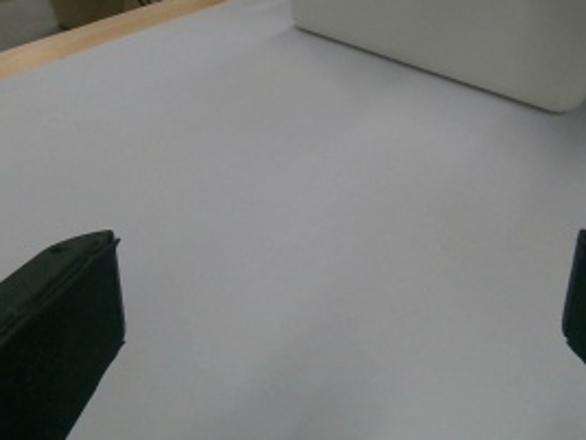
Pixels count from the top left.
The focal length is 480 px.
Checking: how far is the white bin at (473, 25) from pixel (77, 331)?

It's about 35.9 centimetres.

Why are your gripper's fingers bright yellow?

The gripper's fingers aren't bright yellow; they're a very dark, blackish green.

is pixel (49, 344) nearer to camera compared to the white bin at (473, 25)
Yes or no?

Yes.

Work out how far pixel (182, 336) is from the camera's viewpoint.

That's 20.6 centimetres.

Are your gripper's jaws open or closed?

The jaws are open, with a wide gap between them.

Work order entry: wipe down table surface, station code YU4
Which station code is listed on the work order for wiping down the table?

The work order lists station code YU4.

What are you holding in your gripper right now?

Nothing.

